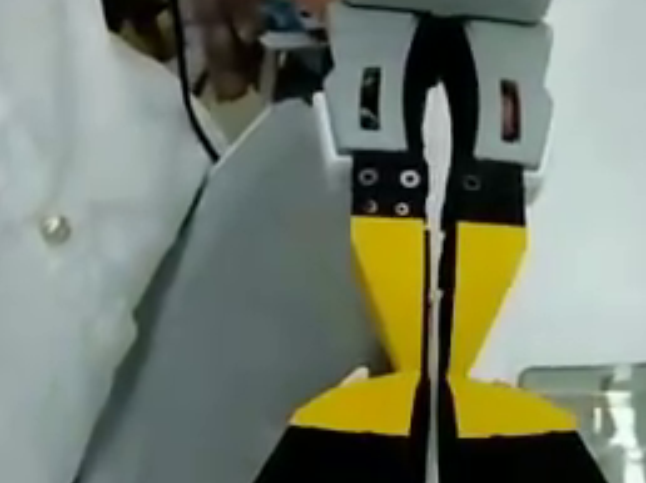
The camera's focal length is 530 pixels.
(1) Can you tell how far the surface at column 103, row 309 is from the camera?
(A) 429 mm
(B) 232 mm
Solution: B
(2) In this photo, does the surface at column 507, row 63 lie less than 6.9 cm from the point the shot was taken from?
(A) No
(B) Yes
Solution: A
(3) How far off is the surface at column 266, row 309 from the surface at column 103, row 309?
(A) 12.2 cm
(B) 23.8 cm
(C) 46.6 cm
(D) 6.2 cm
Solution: A
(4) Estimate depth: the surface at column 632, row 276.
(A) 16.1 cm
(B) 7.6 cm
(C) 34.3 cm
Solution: C
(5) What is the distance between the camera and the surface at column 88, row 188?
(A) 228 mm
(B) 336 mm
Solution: A
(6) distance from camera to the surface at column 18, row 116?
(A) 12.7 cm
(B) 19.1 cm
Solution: B
